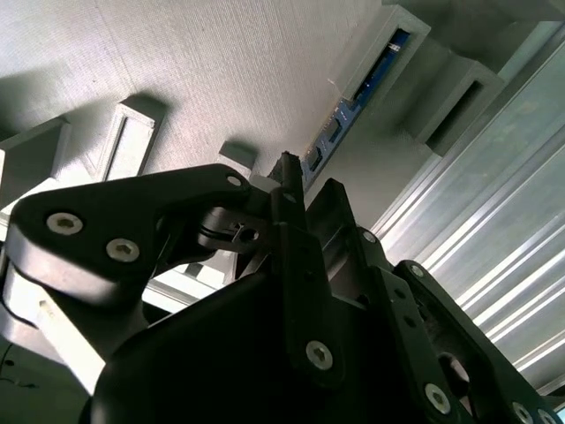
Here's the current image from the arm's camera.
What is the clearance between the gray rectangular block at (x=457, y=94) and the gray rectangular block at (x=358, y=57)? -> Roughly 20 mm
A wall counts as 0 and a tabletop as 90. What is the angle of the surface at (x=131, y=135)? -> Roughly 88 deg
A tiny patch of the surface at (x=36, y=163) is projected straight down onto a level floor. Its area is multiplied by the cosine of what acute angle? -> Roughly 87 deg
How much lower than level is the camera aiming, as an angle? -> Roughly 57 deg
